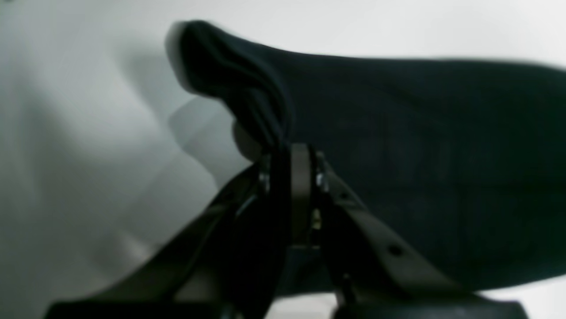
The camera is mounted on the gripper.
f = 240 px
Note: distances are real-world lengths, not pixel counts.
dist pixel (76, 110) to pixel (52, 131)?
About 2.6 cm
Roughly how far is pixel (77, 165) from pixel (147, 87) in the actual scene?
About 8.4 cm
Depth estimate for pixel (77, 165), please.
About 19.1 cm
